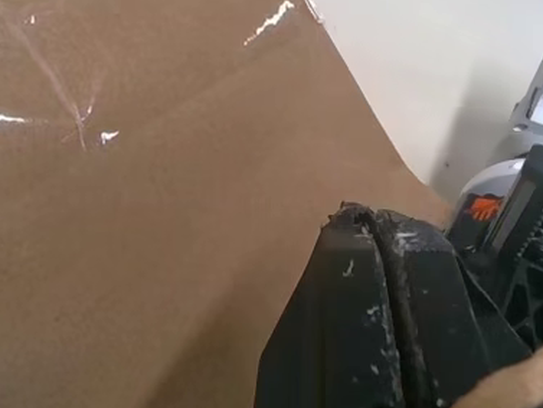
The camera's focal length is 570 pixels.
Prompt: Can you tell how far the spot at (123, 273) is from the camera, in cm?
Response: 12 centimetres

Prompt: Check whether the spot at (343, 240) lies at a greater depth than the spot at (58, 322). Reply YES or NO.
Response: NO

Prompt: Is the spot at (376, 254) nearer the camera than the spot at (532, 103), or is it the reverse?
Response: the spot at (376, 254)

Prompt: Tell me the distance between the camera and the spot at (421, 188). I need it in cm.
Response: 24 centimetres

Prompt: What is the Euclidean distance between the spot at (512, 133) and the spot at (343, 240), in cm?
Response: 18 centimetres

